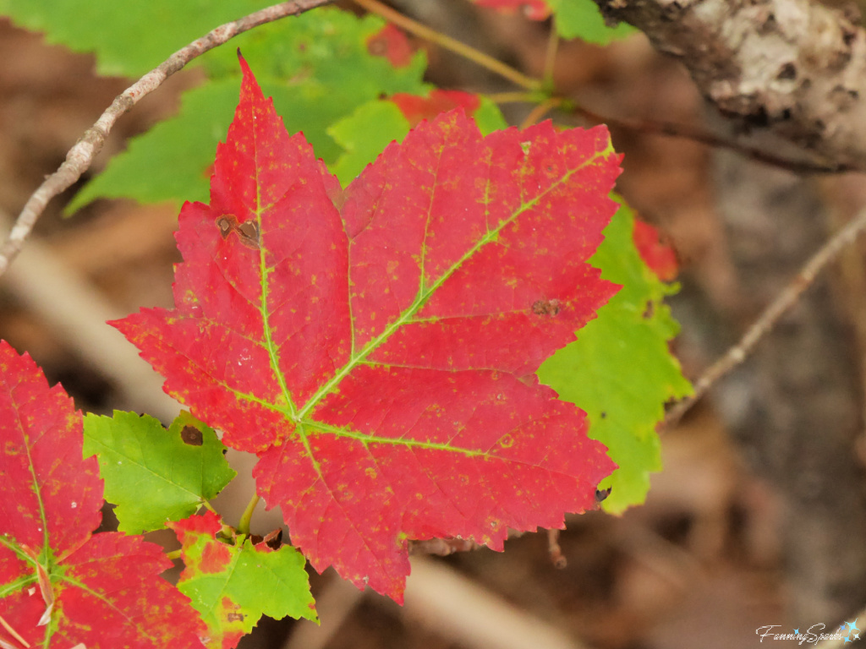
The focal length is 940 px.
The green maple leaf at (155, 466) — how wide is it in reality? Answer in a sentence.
Measured across, the green maple leaf at (155, 466) comes to 2.1 cm.

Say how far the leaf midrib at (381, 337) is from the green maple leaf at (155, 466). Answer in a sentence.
Taking depth into account, the leaf midrib at (381, 337) and the green maple leaf at (155, 466) are 3.8 cm apart.

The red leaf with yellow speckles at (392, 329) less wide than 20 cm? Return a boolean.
true

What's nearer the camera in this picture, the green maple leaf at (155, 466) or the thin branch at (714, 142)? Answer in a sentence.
Between the green maple leaf at (155, 466) and the thin branch at (714, 142), the one that comes first in depth is the green maple leaf.

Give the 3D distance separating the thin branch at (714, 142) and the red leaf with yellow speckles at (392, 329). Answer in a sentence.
The direct distance between the thin branch at (714, 142) and the red leaf with yellow speckles at (392, 329) works out to 9.0 cm.

